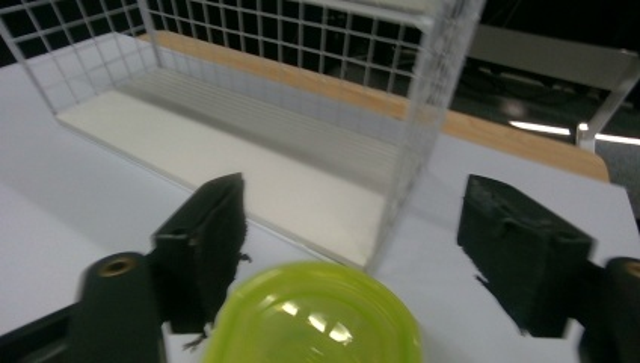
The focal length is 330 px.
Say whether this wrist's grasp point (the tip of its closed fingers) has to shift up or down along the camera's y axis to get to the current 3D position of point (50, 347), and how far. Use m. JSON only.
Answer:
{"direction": "down", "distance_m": 0.021}

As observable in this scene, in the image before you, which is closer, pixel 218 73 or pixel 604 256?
pixel 604 256

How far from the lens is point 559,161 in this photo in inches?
15.26

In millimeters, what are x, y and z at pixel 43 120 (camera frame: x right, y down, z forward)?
(-333, -73, 392)

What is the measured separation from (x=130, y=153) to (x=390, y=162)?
264 mm

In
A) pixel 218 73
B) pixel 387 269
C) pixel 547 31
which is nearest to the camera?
pixel 387 269

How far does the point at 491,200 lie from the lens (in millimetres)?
81

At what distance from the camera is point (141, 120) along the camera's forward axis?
37.4cm

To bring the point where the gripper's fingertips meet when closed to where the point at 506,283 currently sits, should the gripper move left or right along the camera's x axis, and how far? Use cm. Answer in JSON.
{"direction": "right", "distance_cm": 3.5}

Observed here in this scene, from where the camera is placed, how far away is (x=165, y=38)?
585 millimetres

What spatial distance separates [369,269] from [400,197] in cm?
8.0

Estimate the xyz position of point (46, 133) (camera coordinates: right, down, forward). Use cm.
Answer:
(-31.3, -5.4, 37.3)

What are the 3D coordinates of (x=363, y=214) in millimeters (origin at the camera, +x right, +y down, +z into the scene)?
(37, 28, 282)

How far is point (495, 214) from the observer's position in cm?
7.9

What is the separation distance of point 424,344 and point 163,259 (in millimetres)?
207

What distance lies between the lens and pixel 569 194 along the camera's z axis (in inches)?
12.92

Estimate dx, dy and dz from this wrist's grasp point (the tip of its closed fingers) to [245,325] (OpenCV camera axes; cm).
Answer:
(-4.7, 6.8, 5.7)

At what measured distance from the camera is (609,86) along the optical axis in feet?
4.344

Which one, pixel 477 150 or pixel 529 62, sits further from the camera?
pixel 529 62

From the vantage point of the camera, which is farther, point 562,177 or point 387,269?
point 562,177

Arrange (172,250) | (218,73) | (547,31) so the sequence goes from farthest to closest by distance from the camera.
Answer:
(547,31) → (218,73) → (172,250)

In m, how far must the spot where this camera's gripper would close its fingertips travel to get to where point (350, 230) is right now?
0.161

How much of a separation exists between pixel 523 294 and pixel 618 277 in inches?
0.69

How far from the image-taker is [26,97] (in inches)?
16.84

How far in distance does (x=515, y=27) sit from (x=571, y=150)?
1.204 metres

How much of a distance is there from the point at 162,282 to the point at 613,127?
6.681ft

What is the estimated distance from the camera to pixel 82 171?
1.083ft
